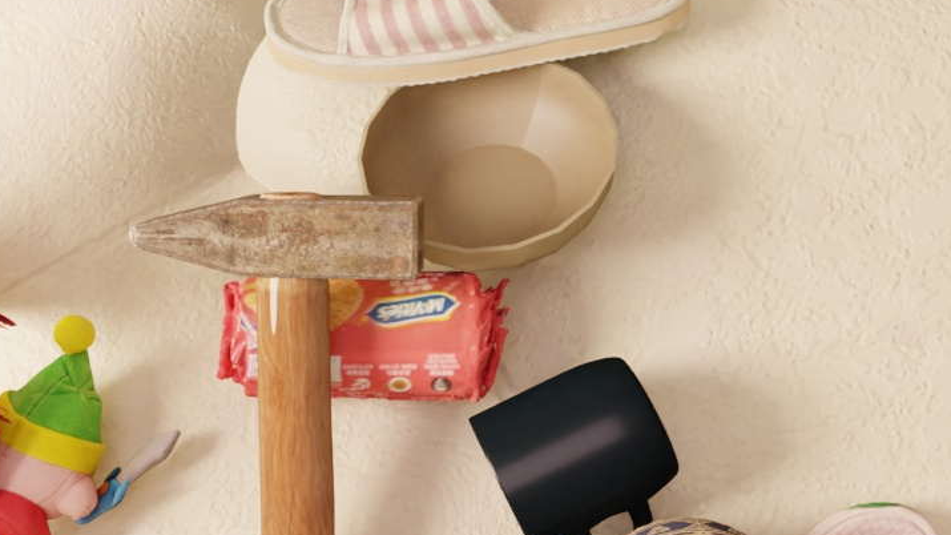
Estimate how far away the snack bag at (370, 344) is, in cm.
73.2
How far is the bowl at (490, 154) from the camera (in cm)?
73.2
